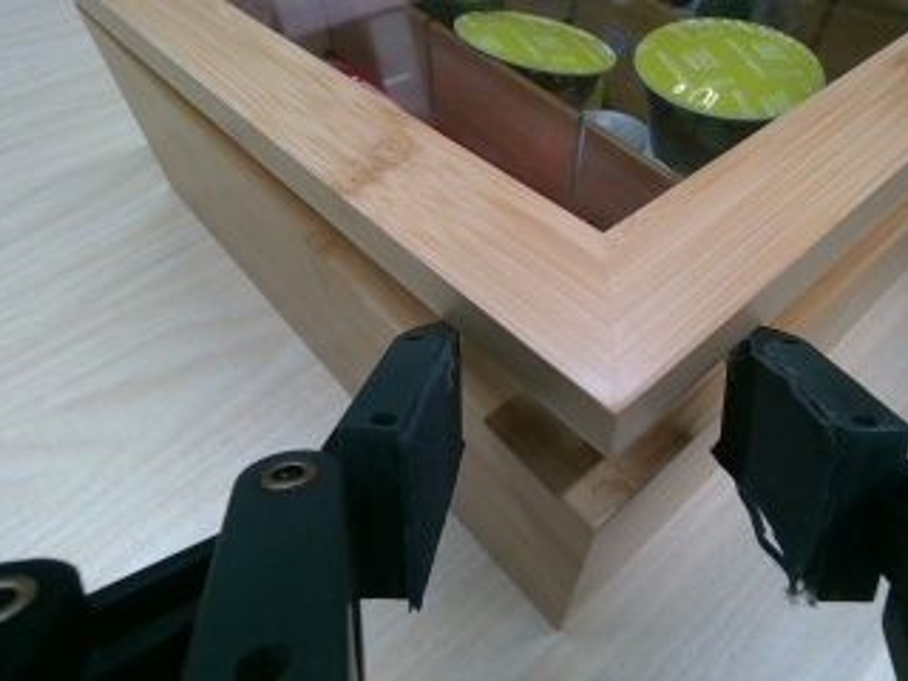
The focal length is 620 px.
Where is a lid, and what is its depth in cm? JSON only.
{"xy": [733, 72], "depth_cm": 17.1}
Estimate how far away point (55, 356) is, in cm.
20.1
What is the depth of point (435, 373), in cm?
8.2
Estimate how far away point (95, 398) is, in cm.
19.3
